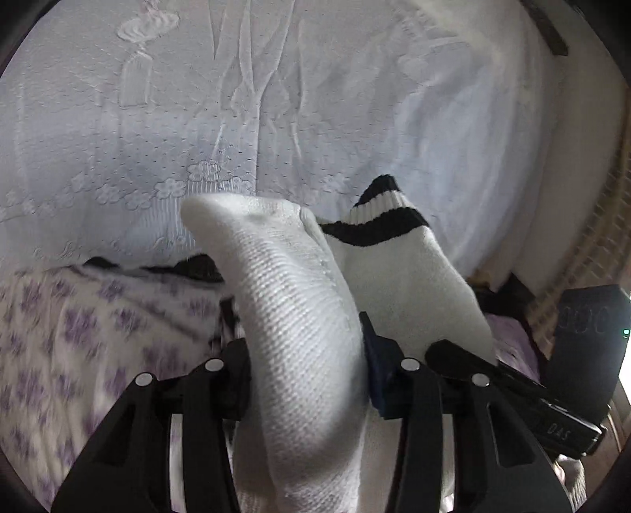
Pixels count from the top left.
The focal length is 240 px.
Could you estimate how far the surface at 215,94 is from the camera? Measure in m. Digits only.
0.269
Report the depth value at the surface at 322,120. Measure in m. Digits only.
0.331
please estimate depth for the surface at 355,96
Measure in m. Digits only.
0.315
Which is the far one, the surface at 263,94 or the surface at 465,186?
surface at 465,186
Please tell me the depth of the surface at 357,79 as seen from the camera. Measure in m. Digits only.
0.300
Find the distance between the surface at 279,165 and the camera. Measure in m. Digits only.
0.366
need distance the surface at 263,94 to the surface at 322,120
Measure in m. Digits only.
0.100
